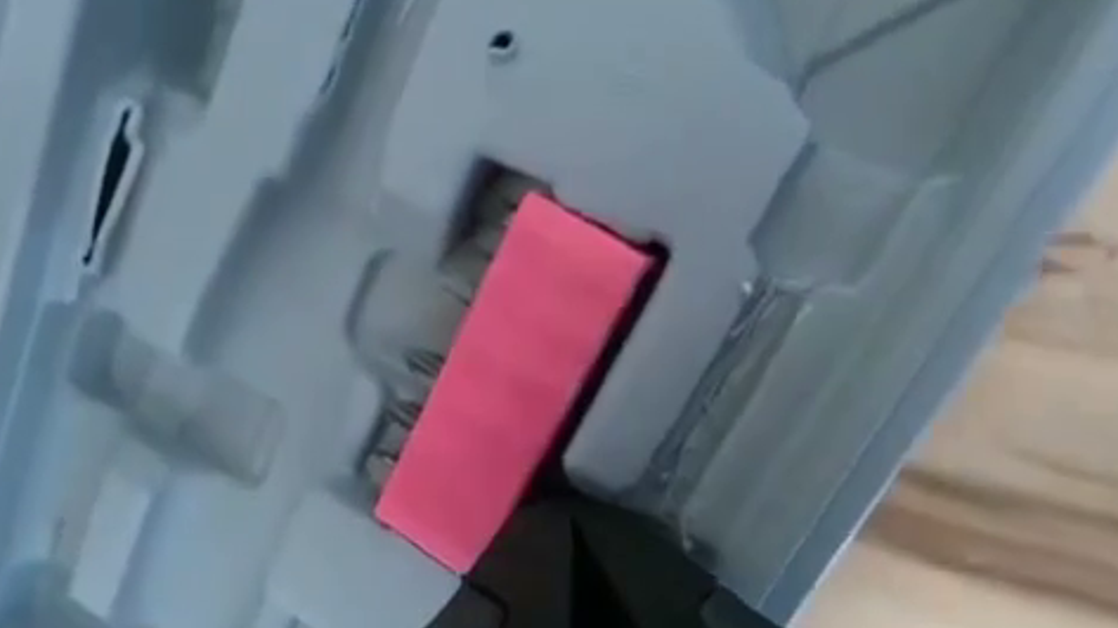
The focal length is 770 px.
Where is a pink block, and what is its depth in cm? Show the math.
Position in the image: (511, 374)
Edge pixels: (414, 544), (597, 222)
Span in pixels = √((597 - 414)² + (544 - 222)²) = 370 px
Physical span ≈ 4.8 cm
Distance from the camera = focal length × physical span / span in pixels = 770 × 4.8 / 370 = 10.0 cm
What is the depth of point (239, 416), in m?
0.117
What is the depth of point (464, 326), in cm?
9.5
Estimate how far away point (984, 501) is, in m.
0.089
